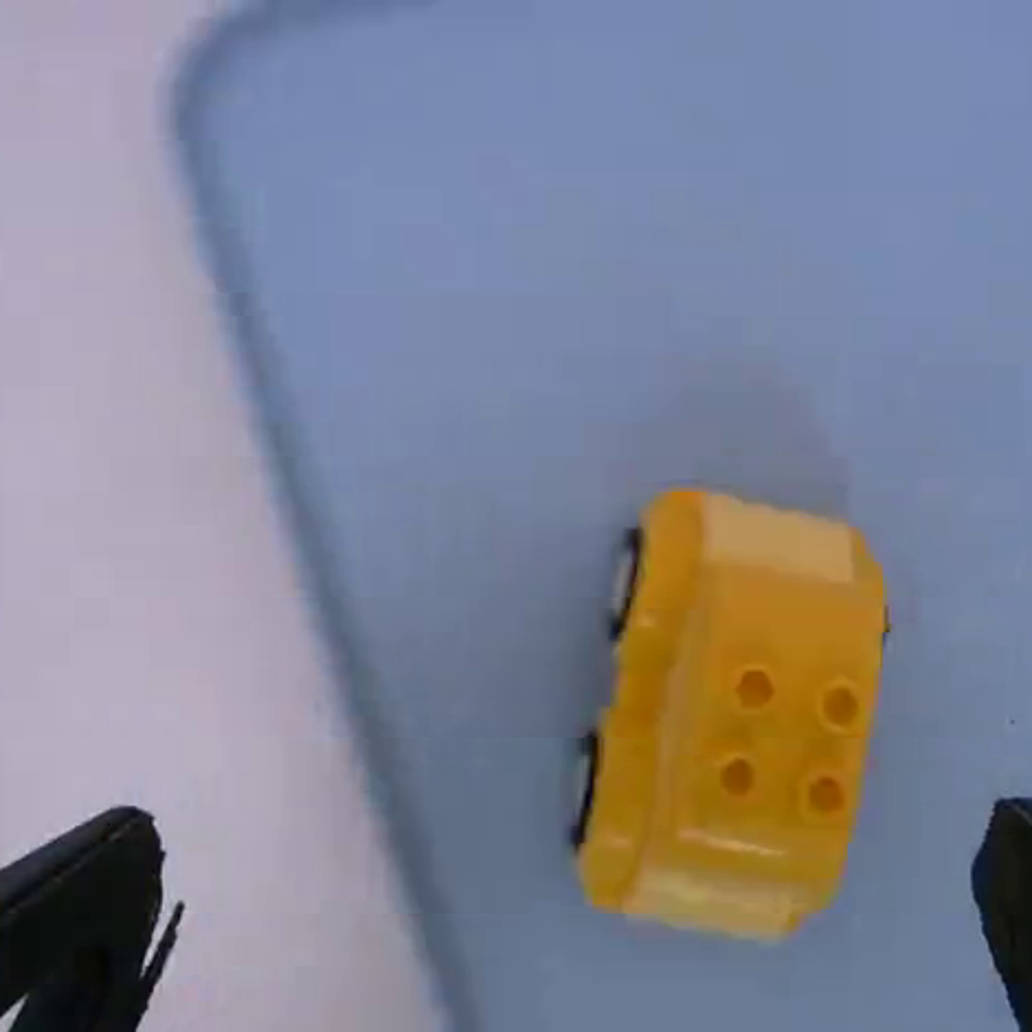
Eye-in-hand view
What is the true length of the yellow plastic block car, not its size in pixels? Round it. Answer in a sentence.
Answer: From one end to the other, the yellow plastic block car is roughly 9 centimetres.
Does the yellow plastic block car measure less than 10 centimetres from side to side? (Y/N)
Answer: Y
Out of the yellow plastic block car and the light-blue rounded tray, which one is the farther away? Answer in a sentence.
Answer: Of the pair the yellow plastic block car and the light-blue rounded tray, the one farther out is the light-blue rounded tray.
